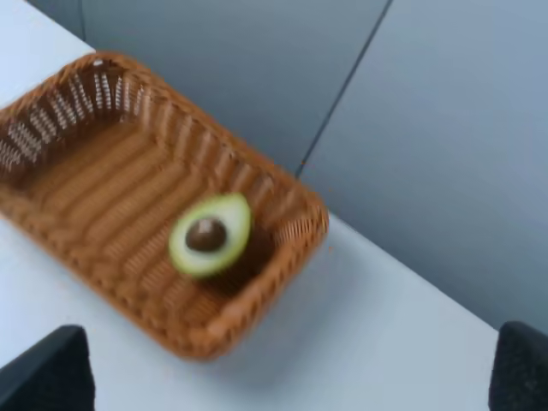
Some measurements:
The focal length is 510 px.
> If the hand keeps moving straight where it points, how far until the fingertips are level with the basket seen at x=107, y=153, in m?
Approx. 0.41 m.
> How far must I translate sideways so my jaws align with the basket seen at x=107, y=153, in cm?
17 cm left.
